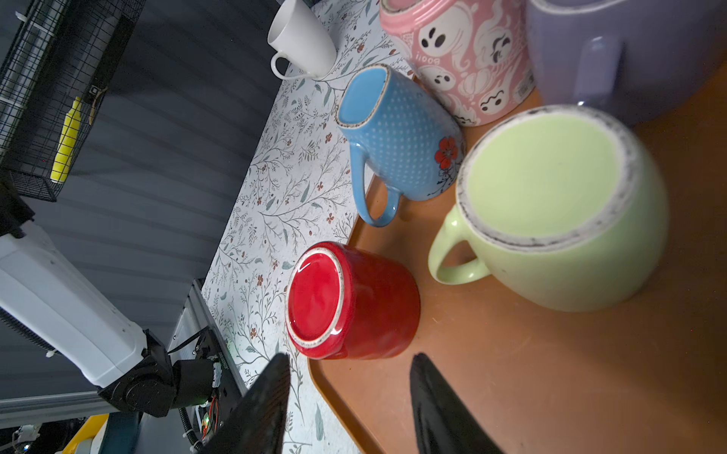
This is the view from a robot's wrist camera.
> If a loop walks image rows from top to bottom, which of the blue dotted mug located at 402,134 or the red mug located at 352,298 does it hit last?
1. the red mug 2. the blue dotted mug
1. the red mug
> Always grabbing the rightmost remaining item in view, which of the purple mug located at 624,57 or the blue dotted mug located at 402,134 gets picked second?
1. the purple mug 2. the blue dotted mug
2. the blue dotted mug
